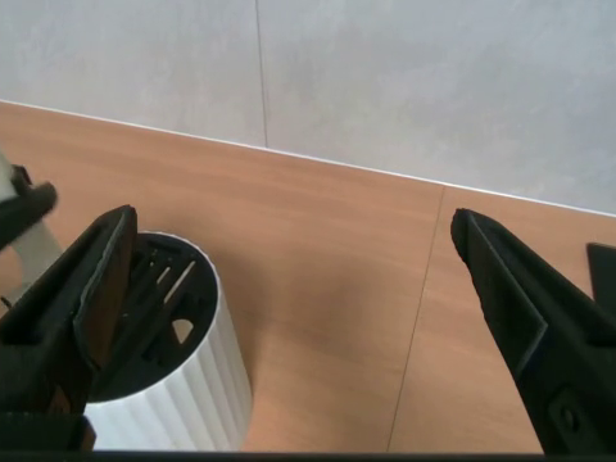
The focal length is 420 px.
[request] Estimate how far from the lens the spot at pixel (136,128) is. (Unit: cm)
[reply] About 85.2 cm.
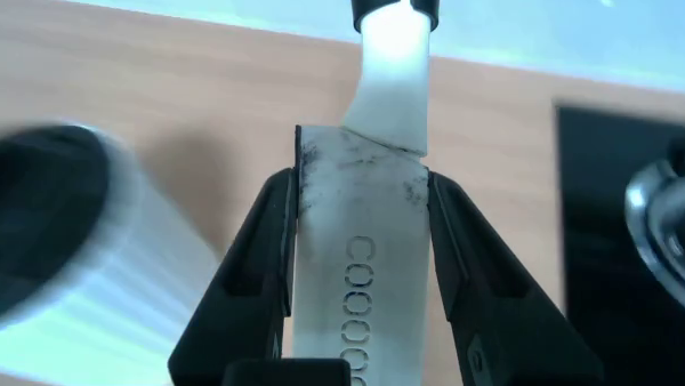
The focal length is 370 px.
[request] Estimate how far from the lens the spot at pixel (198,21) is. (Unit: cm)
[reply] About 68.5 cm.
